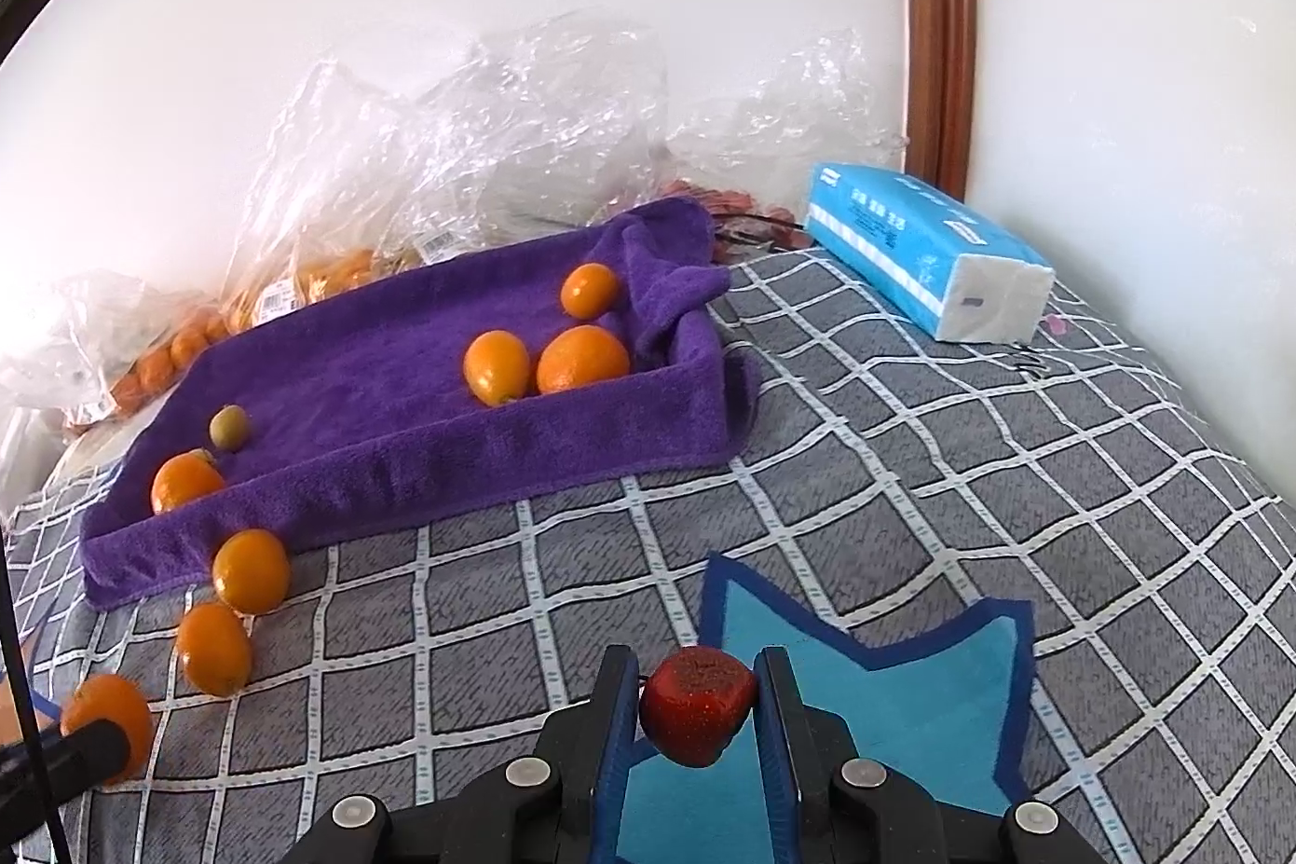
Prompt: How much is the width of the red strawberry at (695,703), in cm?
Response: 2.0 centimetres

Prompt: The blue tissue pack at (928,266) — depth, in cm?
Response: 26.4 centimetres

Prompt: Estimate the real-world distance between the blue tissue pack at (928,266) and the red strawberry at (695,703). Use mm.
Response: 261 millimetres

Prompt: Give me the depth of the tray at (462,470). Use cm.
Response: 20.3 centimetres

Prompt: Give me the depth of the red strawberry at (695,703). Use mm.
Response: 106 millimetres

